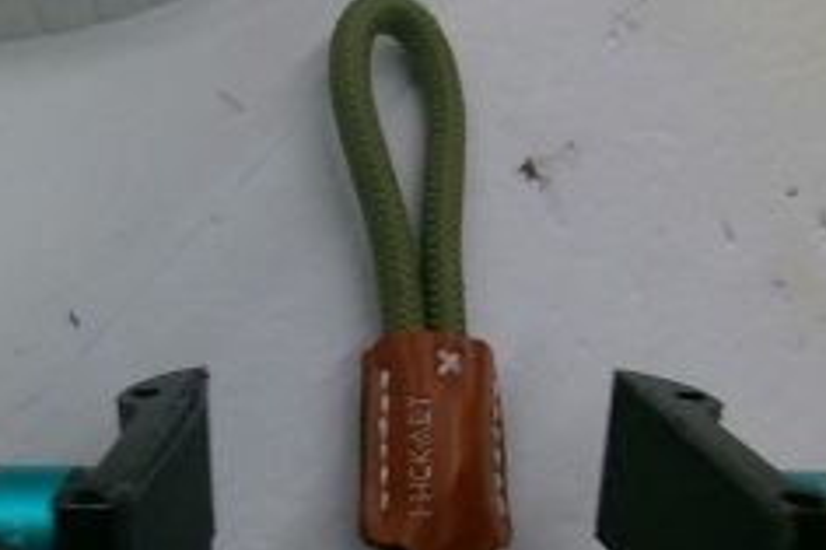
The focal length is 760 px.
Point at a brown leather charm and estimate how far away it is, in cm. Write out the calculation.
Location: (435, 516)
Edges: (362, 464), (502, 464)
Apparent size = 502 − 362 = 140 px
True size ≈ 2.2 cm
Distance = focal length × true size ÷ apparent size = 760 × 2.2 ÷ 140 = 11.9 cm
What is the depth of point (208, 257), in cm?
13.2
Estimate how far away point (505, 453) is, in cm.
12.3
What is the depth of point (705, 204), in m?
0.144
